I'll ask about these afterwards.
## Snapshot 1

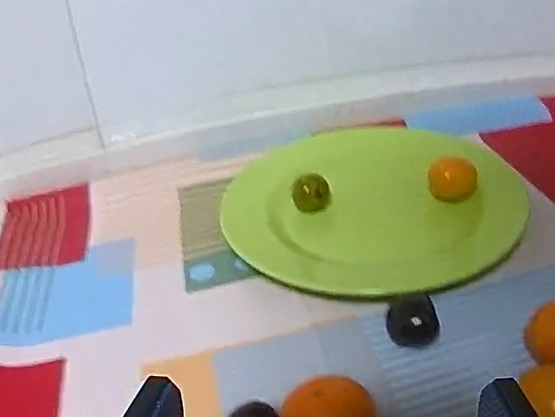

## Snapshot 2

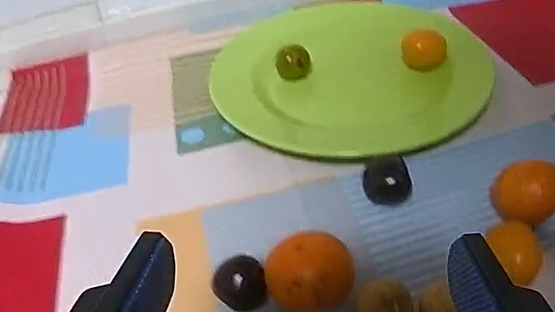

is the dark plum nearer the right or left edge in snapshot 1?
right
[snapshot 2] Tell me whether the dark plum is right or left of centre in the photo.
right
